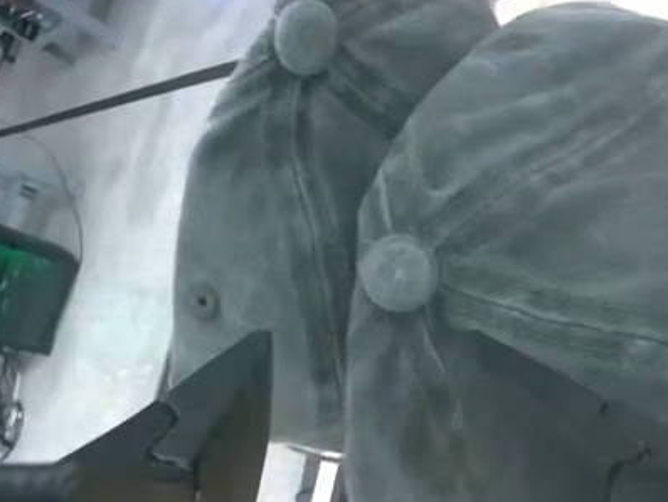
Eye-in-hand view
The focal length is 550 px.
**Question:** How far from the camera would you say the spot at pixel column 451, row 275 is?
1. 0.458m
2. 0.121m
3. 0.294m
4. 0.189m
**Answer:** 2. 0.121m

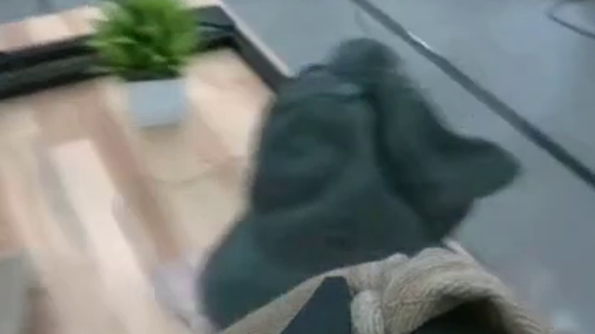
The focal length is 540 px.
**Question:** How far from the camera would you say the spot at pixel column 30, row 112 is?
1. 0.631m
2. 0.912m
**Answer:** 1. 0.631m

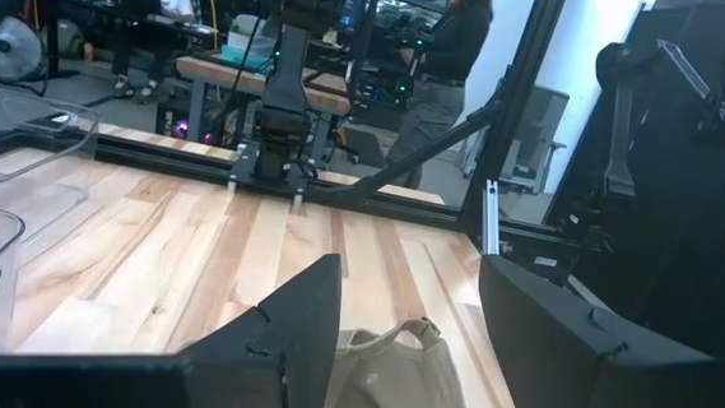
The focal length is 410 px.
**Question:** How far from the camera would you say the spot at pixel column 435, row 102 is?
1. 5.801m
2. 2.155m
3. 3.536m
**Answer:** 2. 2.155m

